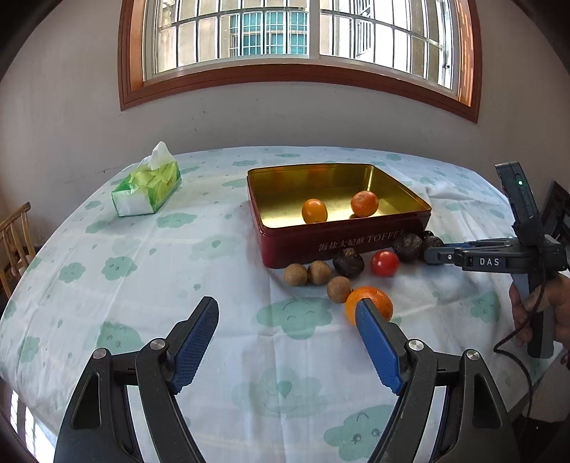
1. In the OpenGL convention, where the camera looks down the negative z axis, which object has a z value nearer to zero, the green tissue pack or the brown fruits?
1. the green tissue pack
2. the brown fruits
2. the brown fruits
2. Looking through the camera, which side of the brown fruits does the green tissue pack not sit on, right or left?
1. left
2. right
2. right
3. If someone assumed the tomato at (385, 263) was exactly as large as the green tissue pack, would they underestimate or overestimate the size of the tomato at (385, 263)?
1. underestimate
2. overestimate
2. overestimate
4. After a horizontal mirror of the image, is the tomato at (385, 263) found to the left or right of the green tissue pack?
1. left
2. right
1. left
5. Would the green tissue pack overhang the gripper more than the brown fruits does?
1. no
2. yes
2. yes
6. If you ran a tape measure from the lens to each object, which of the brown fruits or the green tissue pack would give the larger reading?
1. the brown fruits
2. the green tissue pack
2. the green tissue pack
